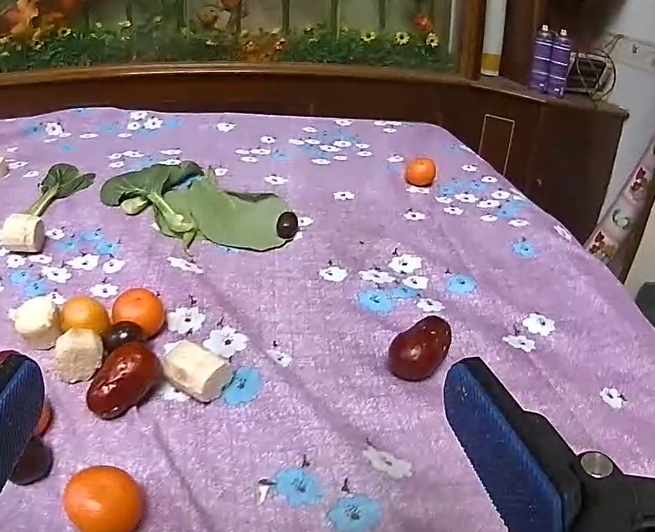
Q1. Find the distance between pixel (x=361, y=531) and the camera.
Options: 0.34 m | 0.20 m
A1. 0.20 m

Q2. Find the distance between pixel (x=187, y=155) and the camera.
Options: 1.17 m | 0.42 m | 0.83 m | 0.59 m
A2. 0.59 m

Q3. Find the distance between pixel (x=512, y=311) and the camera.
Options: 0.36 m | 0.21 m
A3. 0.36 m

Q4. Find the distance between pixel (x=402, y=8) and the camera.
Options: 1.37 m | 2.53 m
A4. 1.37 m

